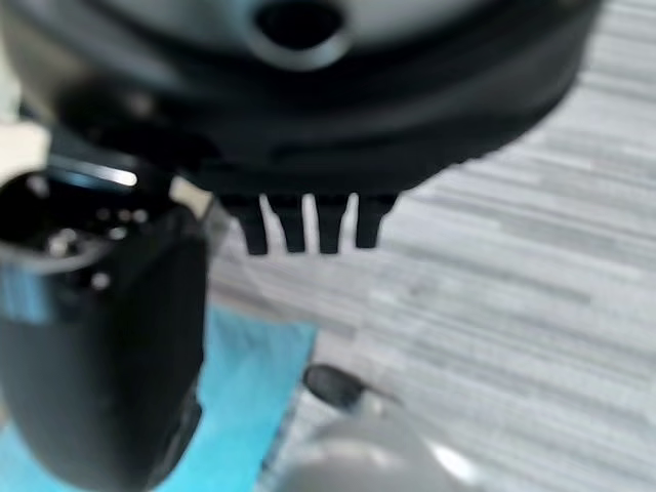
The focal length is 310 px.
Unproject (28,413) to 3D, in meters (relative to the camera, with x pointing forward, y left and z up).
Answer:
(0.092, 0.090, -0.047)

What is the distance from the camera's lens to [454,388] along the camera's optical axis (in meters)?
0.550

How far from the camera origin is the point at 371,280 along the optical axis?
0.636 meters

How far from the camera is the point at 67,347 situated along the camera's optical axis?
71 millimetres

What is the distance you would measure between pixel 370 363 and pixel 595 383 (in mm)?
372

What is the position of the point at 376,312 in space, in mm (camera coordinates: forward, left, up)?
(616, -99, -111)

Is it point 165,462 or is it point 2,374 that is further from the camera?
point 165,462

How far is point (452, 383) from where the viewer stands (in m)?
0.553

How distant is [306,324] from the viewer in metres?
0.625

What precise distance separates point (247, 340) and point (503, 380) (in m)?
0.445

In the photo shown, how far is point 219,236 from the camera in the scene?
0.735m

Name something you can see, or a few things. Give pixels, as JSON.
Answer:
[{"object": "blue cushion", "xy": [246, 391]}]

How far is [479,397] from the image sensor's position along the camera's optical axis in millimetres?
540

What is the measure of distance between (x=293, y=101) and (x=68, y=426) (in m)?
0.114

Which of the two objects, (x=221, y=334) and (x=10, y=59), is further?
(x=221, y=334)

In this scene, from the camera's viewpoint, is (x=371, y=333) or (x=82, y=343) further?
(x=371, y=333)

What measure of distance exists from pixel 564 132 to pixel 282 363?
740 millimetres

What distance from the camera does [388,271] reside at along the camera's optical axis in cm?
63.5
